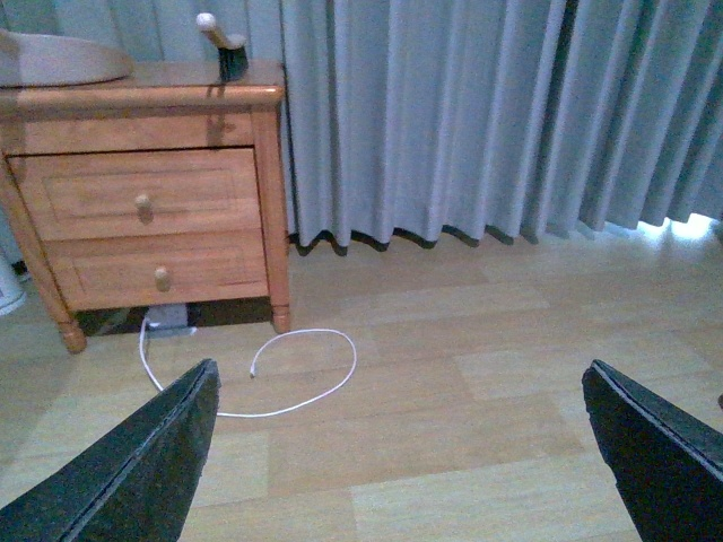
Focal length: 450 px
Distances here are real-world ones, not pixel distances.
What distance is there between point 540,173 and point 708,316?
Around 0.520 meters, point to point.
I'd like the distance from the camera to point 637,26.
Its depth is about 1.008 meters.
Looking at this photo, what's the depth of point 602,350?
Its depth is about 0.945 meters.
